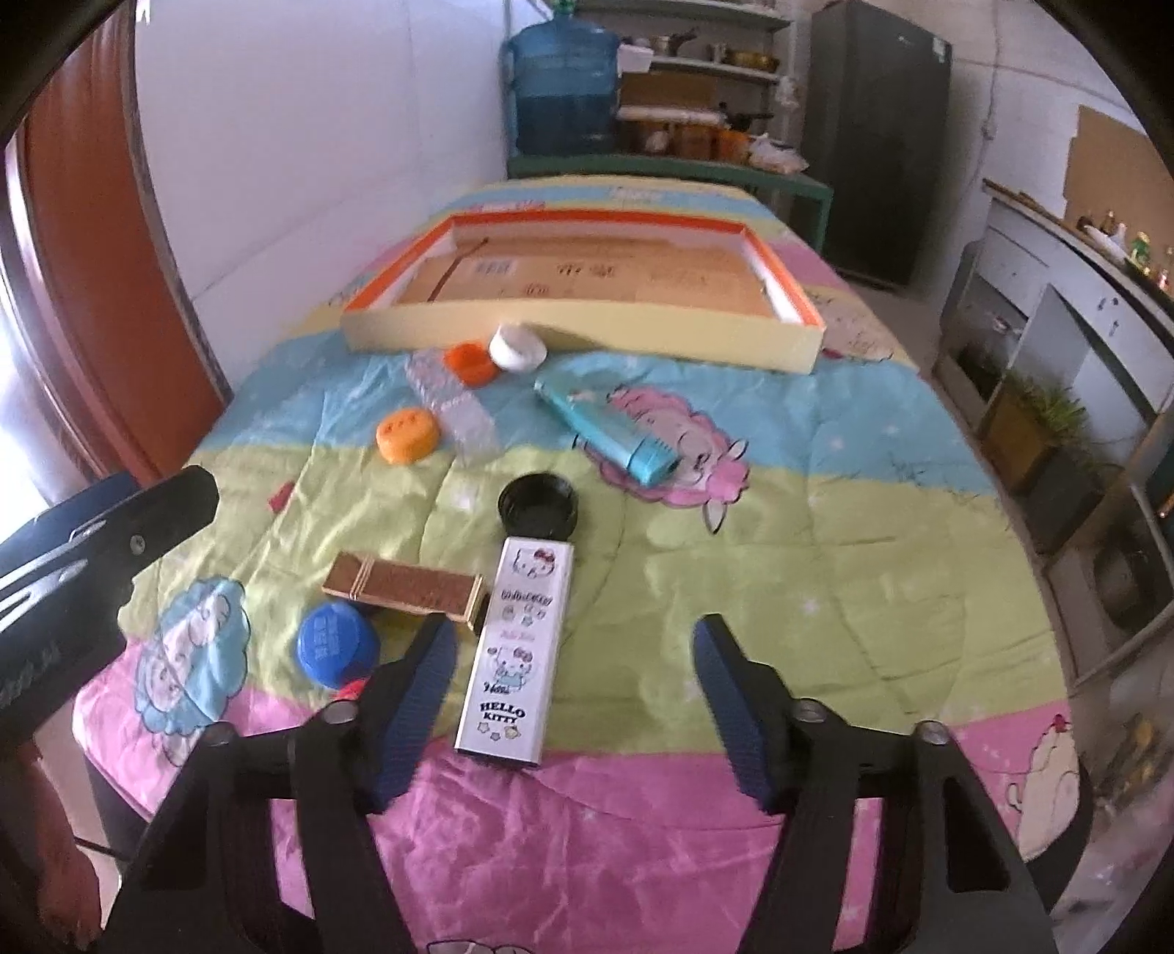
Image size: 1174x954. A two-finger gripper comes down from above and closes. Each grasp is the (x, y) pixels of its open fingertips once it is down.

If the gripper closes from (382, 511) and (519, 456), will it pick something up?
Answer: No

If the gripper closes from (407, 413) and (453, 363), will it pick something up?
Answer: No

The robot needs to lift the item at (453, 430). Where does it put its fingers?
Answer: [[357, 450], [484, 393]]

